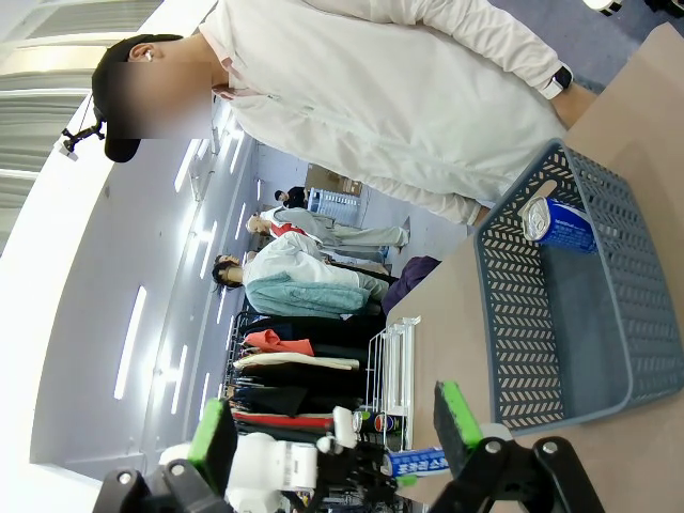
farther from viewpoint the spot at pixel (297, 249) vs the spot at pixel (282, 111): the spot at pixel (297, 249)
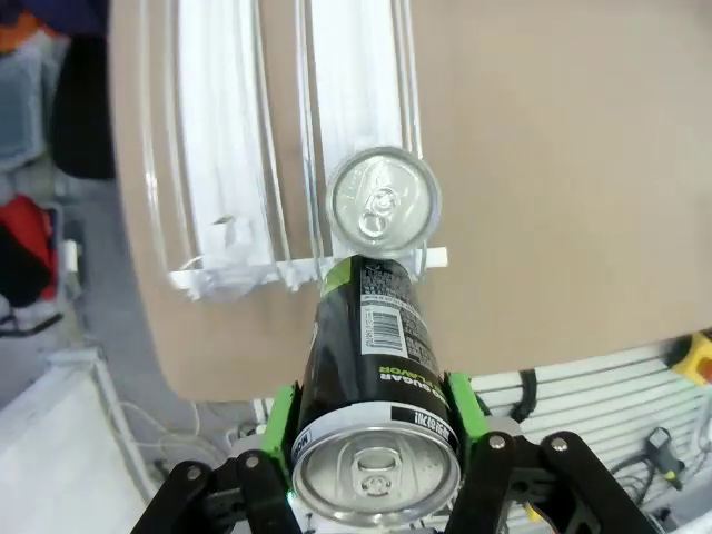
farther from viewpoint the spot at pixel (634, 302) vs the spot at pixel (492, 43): the spot at pixel (634, 302)
